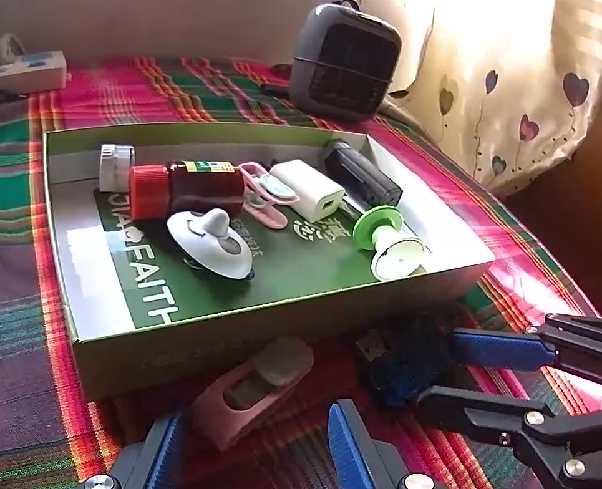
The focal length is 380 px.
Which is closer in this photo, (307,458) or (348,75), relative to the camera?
(307,458)

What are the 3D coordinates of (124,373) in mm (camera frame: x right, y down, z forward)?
(-56, 40, 108)

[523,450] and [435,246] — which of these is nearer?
[523,450]

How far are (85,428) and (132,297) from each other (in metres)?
0.060

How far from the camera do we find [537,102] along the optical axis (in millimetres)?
583

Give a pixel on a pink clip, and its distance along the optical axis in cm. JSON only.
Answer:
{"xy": [249, 396], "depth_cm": 12.4}

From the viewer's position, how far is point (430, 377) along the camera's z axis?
16.2cm

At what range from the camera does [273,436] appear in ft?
0.422

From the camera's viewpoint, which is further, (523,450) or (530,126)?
(530,126)

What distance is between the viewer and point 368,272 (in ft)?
0.732

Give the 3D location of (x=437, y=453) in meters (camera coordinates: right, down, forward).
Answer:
(0.065, 0.090, 0.147)

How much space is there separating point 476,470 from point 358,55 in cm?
39.6

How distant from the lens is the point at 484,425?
0.387ft

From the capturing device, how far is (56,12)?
1.090 feet

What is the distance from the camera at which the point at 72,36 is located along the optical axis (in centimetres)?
36.5

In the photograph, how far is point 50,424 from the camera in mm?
99

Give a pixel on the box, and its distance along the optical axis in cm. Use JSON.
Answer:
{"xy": [144, 352], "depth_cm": 10.6}

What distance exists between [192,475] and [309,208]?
6.39 inches

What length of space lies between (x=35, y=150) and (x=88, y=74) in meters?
0.192
